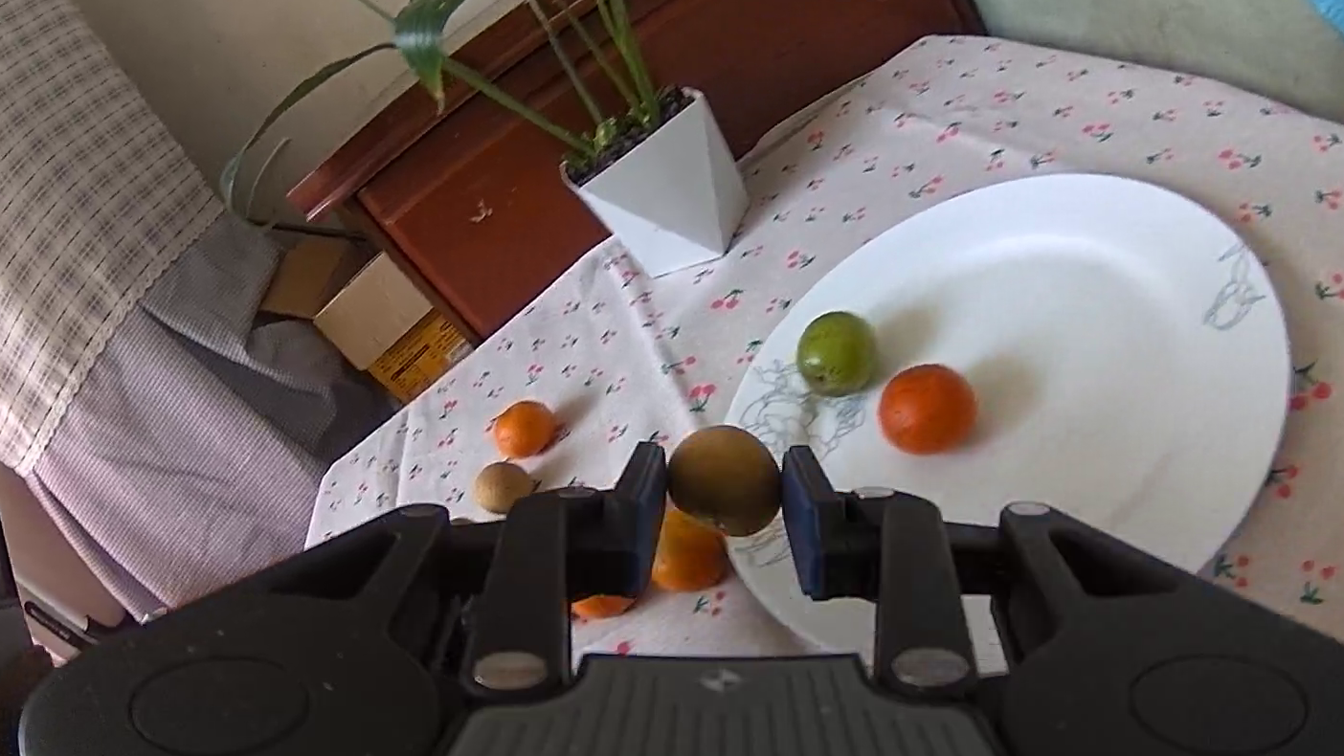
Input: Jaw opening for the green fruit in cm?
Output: 3.0 cm
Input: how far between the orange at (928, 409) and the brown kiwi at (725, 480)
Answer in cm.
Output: 10.1 cm
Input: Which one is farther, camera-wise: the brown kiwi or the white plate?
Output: the white plate
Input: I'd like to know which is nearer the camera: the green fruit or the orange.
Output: the orange
